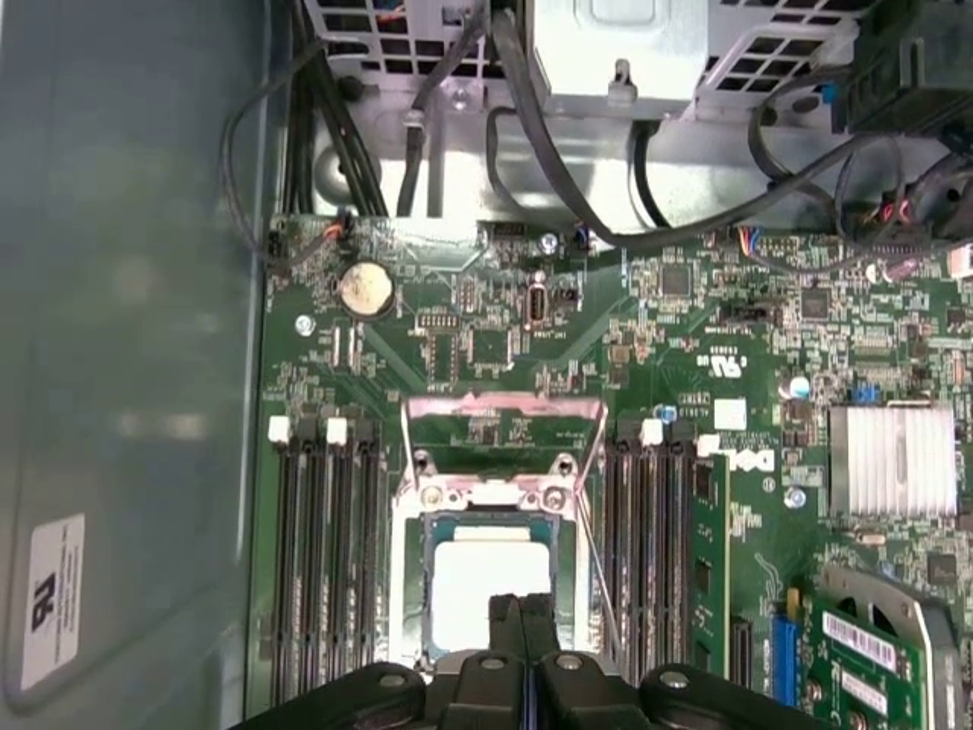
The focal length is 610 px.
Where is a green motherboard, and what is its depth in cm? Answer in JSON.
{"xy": [502, 350], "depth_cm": 23.9}
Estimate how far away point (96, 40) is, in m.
0.128
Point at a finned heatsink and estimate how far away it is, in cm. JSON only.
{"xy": [894, 457], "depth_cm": 23.4}
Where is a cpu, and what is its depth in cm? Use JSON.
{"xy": [490, 577], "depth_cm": 22.4}
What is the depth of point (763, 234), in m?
0.249
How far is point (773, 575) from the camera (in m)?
0.238
